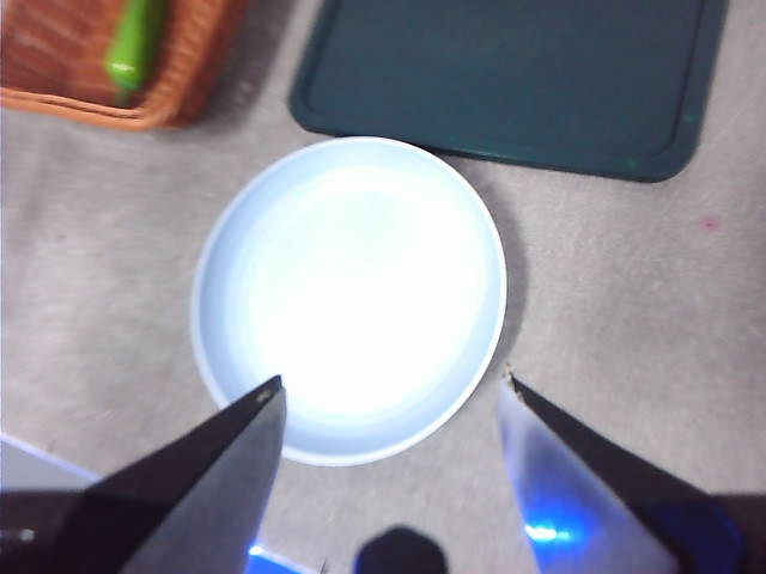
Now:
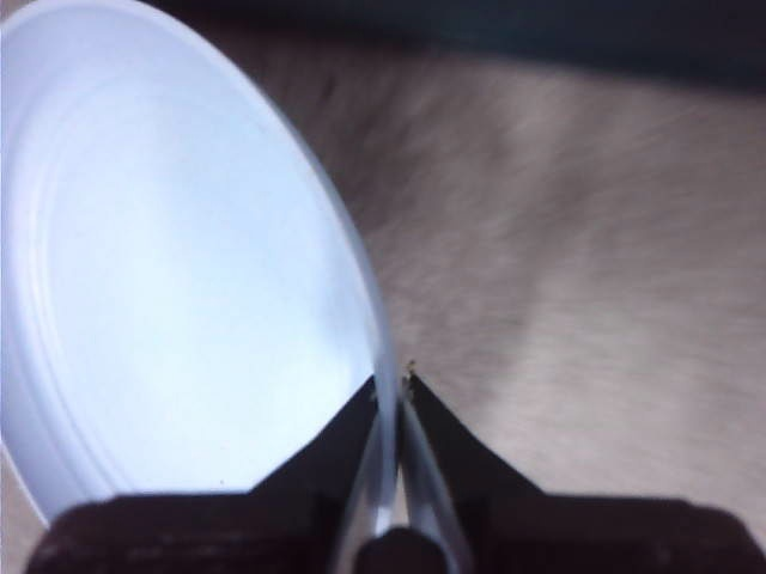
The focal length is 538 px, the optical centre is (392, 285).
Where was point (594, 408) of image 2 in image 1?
[578, 334]
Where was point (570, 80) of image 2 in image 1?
[561, 172]
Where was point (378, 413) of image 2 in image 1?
on the gripper
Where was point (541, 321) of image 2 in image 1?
[549, 285]
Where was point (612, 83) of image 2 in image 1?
[581, 174]
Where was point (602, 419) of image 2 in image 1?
[582, 340]
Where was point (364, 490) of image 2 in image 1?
on the gripper
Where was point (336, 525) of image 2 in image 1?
on the gripper
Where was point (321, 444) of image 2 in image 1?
on the gripper
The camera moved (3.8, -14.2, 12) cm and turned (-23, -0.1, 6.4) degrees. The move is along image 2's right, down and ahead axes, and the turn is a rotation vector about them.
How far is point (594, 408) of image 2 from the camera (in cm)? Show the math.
Match in image 1: (578, 334)
Lens distortion: small
Corrected for the turn = (578, 334) rotated by (23, 0.1, -6.4) degrees = (581, 90)
Shift in y = 90 − 408 = -318 px
Pixels from centre = 90 − 285 = -195 px
Depth = (focal length × move down − pixels from centre × move ahead) ÷ shift = (538 × (-14.2) − (-195) × 12) ÷ (-318) = (-7639.6 − (-2340)) ÷ (-318) = -5299.6 ÷ (-318) = 16.7 cm
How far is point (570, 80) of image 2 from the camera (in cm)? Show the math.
Match in image 1: (561, 172)
Lens distortion: small
Corrected for the turn = (561, 172) rotated by (23, 0.1, -6.4) degrees = (566, -114)
Shift in y = -114 − 80 = -194 px
Pixels from centre = -114 − 285 = -399 px
Depth = (focal length × move down − pixels from centre × move ahead) ÷ shift = (538 × (-14.2) − (-399) × 12) ÷ (-194) = (-7639.6 − (-4788)) ÷ (-194) = -2851.6 ÷ (-194) = 14.7 cm
